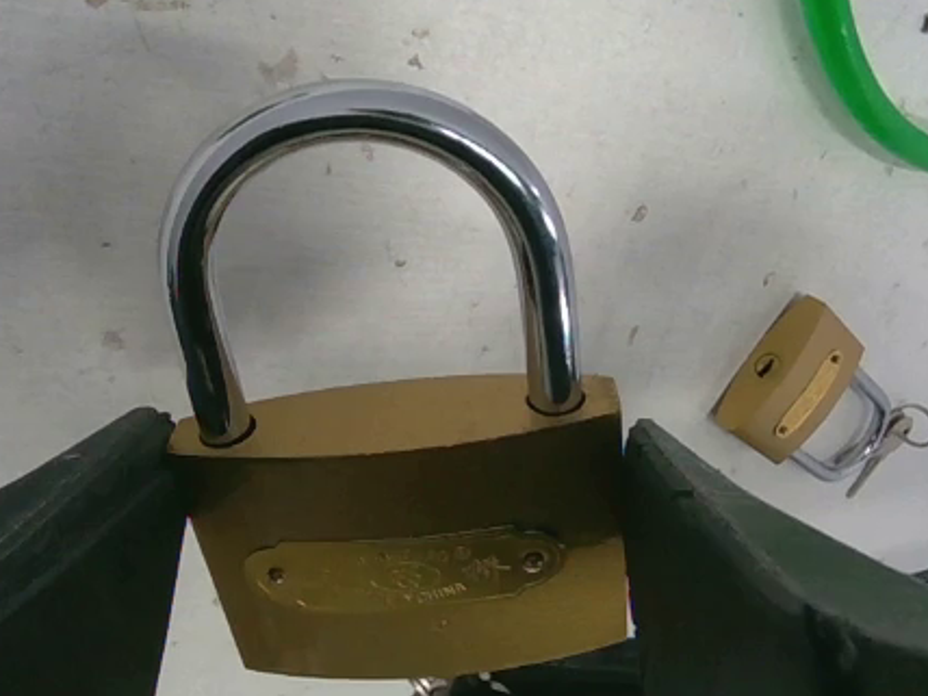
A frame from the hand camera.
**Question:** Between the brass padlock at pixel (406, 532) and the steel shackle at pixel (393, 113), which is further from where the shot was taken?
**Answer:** brass padlock

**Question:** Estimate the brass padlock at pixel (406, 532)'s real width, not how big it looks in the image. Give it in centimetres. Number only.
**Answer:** 5.5

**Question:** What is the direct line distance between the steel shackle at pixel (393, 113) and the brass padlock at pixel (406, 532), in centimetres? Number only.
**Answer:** 6.0

